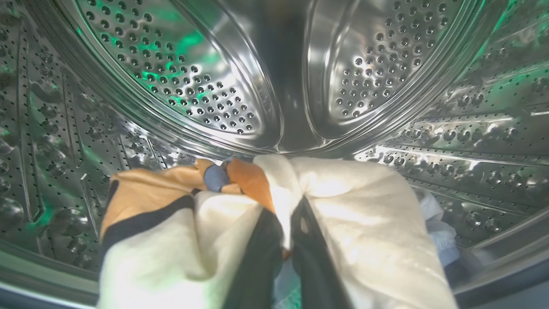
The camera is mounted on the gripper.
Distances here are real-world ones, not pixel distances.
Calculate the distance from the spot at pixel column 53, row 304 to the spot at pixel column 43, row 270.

Close to 30 mm.

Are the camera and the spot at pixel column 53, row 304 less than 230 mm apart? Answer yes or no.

Yes.

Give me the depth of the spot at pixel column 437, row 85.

274 mm.

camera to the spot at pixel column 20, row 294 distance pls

It's roughly 140 mm from the lens.

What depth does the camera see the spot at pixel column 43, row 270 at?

The camera is 162 mm from the spot at pixel column 43, row 270.

